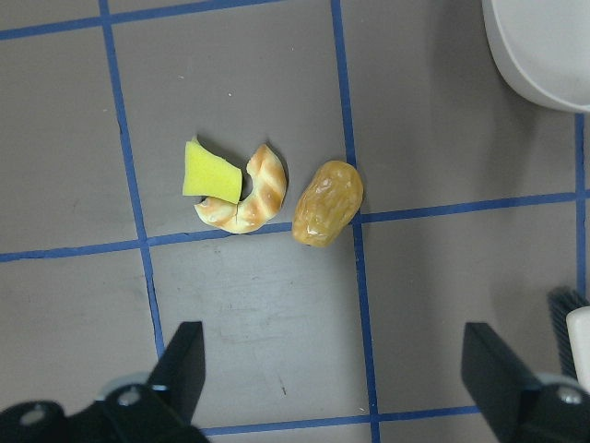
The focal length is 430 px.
Query: Work out how far the spot at pixel (293, 44) is from the camera's viewpoint. Measure in mm.
Result: Around 449 mm
Query: Tell me the distance between the camera and the spot at pixel (346, 358). Measure in mm.
Result: Around 483 mm
Query: Give me the range from the camera to the spot at pixel (546, 29). Measure in mm.
Result: Around 438 mm
Query: Depth to the spot at pixel (211, 276), please. Measure in mm.
Result: Around 480 mm
Query: Tell me the distance from the viewpoint to the spot at pixel (0, 198). Measure in mm.
Result: Around 479 mm
Query: Distance, the spot at pixel (211, 276) to the spot at pixel (393, 147)? Measure in mm.
Result: Around 246 mm
